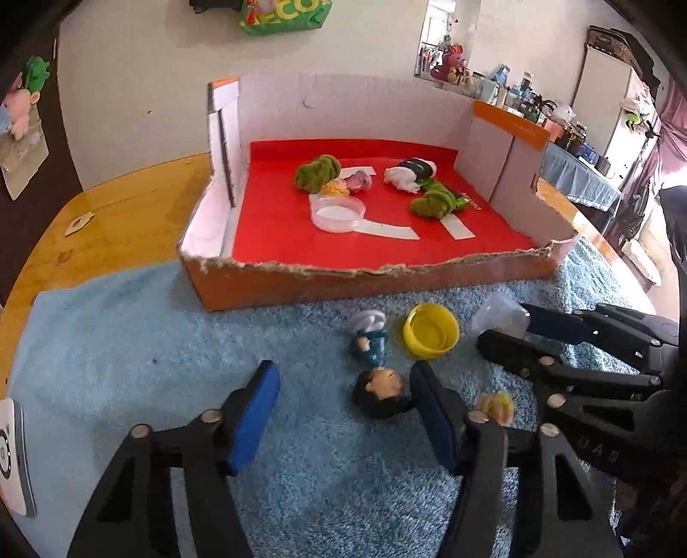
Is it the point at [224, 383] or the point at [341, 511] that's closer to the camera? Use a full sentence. The point at [224, 383] and the point at [341, 511] differ in depth, and the closer of them is the point at [341, 511].
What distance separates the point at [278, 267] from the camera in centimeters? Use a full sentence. Seen from the camera, the point at [278, 267] lies at a depth of 10.6 cm.
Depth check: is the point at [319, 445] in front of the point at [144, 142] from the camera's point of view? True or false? True.
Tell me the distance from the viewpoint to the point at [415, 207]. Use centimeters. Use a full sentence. By my estimate, the point at [415, 207] is 21.1 cm from the camera.
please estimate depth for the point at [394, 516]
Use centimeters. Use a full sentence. The estimated depth of the point at [394, 516] from the camera is 8.3 cm.
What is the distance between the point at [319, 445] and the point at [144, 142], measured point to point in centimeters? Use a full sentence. Measured in 3D, the distance from the point at [319, 445] to the point at [144, 142] is 138.7 cm.
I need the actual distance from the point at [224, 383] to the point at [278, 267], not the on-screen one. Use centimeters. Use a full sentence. The direct distance between the point at [224, 383] and the point at [278, 267] works out to 6.3 cm.
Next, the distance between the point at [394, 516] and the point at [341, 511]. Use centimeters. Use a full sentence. Between the point at [394, 516] and the point at [341, 511], the distance is 2.4 cm.
